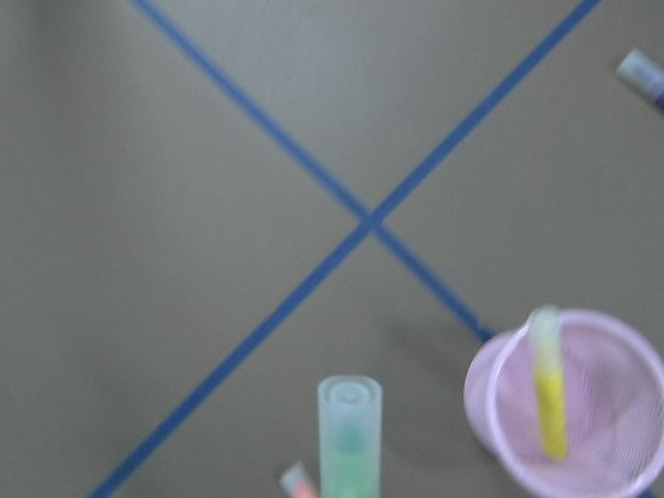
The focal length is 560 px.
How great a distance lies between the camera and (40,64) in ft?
1.38

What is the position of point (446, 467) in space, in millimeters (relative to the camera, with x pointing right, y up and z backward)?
(75, -144, -372)

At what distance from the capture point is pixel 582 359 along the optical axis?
33.9cm

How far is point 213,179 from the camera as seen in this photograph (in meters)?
0.40

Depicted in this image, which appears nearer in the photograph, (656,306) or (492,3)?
(656,306)

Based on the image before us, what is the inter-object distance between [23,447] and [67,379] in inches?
2.18

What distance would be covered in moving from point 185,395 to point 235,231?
12.0cm

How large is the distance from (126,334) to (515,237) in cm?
28.1

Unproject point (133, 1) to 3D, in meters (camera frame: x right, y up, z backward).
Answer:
(-0.153, 0.191, -0.422)

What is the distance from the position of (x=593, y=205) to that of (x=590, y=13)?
14.1 cm

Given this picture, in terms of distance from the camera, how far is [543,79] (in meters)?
0.40

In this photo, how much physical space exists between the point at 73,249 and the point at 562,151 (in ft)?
1.17

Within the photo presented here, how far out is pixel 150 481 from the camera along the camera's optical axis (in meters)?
0.38

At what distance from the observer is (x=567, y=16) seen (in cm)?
40.6

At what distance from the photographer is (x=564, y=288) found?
1.256ft

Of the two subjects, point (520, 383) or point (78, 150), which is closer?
point (520, 383)

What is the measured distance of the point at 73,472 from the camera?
382mm

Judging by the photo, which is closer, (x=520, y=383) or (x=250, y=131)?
(x=520, y=383)

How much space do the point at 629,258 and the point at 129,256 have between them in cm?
34.8

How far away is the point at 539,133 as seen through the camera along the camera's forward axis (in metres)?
0.40

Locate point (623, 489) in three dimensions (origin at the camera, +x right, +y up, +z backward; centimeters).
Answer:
(15.5, -12.8, -30.3)
